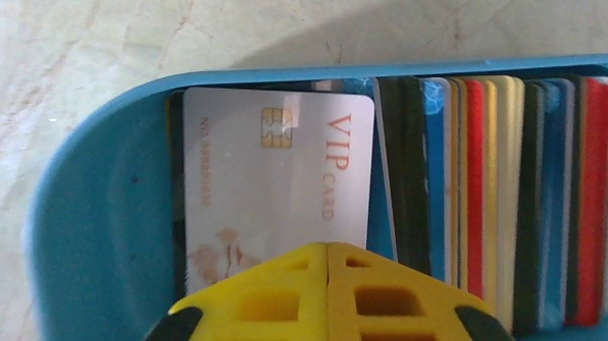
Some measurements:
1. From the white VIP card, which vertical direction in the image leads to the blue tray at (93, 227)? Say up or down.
down
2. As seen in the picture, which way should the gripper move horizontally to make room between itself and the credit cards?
left
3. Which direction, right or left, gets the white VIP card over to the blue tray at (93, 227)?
left
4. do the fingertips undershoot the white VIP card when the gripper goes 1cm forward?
yep
